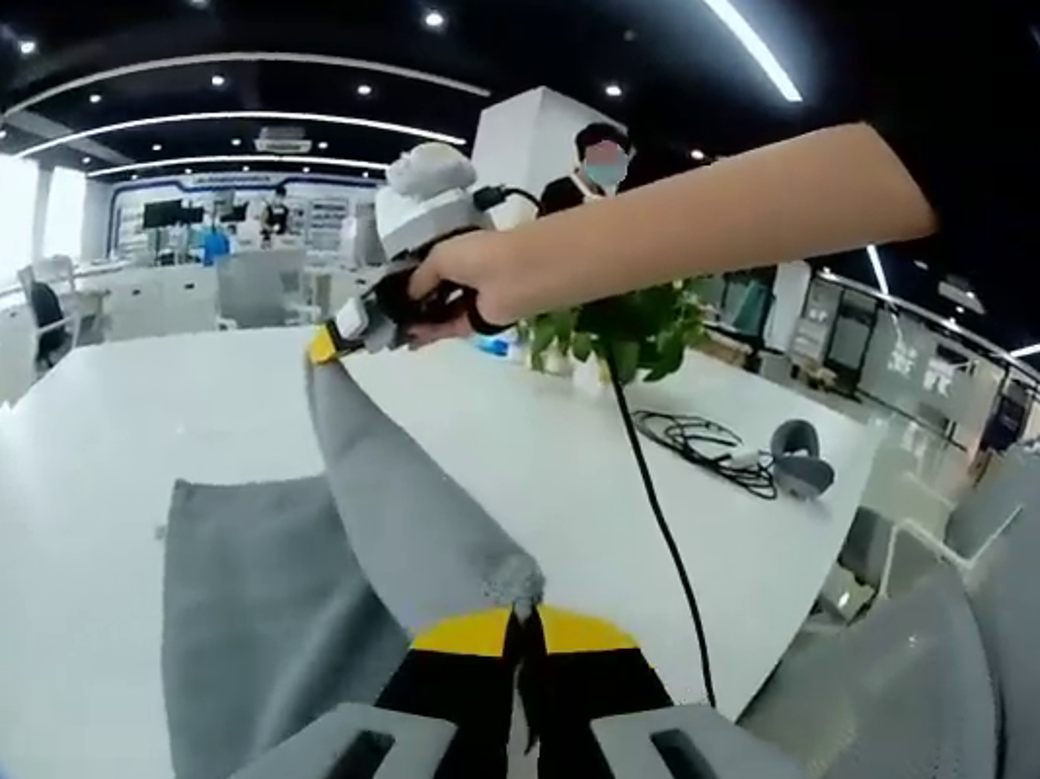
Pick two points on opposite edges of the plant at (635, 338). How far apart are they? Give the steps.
Real size ≈ 36.3 cm
Opposite edges: (529, 364), (702, 322)
Size in pixels = √((702 - 529)² + (364 - 322)²) = 178 px
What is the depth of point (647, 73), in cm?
247.3
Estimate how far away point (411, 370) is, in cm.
78.9
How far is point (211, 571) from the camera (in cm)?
24.1
